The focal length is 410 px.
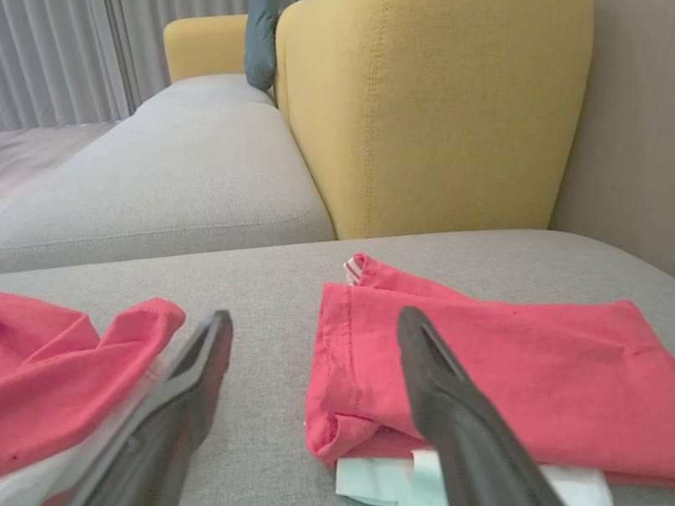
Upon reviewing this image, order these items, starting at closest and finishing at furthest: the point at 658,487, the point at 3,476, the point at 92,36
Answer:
the point at 3,476
the point at 658,487
the point at 92,36

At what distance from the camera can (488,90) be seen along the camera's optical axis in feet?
1.706

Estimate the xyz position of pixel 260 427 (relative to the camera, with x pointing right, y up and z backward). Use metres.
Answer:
(-0.043, -0.098, -0.220)

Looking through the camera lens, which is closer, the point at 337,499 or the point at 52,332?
the point at 337,499

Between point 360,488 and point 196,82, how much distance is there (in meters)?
2.303

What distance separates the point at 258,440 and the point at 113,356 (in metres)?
0.089

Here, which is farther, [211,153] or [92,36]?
[92,36]

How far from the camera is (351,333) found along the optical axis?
246mm

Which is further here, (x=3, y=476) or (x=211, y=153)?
(x=211, y=153)

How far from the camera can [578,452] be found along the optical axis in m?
0.193

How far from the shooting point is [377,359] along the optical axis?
0.224m

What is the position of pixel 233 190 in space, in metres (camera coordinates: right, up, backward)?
(-0.168, 0.100, -0.661)

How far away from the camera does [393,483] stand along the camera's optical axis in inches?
7.40

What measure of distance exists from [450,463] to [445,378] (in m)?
0.016

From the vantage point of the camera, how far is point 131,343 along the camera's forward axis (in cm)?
21.4

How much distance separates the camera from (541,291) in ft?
1.168

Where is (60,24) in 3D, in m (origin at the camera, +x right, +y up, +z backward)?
(-2.087, 1.729, -3.044)

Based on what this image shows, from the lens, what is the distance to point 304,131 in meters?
0.971

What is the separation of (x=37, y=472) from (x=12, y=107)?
4132 mm

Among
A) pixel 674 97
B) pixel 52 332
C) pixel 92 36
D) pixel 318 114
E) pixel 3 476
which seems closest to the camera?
pixel 3 476

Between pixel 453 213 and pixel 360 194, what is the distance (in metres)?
0.132

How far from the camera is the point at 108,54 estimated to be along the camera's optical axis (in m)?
3.169

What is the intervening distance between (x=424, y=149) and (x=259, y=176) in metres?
0.303
